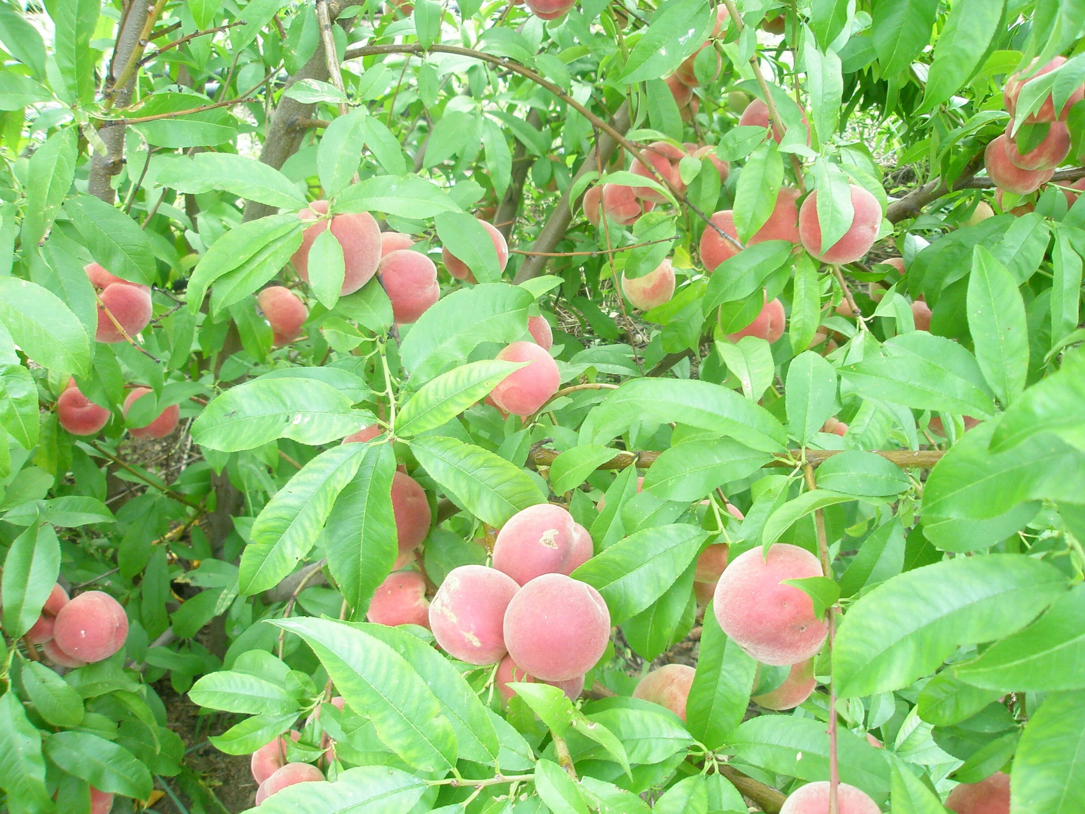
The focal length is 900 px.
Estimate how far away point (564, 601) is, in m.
0.556
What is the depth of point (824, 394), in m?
0.599
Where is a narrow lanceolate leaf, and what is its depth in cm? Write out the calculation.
Position in the image: (937, 617)
Endpoints: (833, 664), (1052, 567)
Size in pixels = sqrt((1052 - 833)^2 + (664 - 567)^2) = 240 px
Physical size ≈ 11.4 cm
Distance from the camera = focal length * physical size / size in pixels = 900 * 11.4 / 240 = 42.8 cm
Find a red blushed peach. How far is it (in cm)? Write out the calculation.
Position in the image: (770, 605)
Endpoints: (753, 548), (789, 663)
Size in pixels = sqrt((789 - 753)^2 + (663 - 548)^2) = 121 px
Physical size ≈ 7.4 cm
Distance from the camera = focal length * physical size / size in pixels = 900 * 7.4 / 121 = 55.0 cm
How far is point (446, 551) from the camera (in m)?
0.743
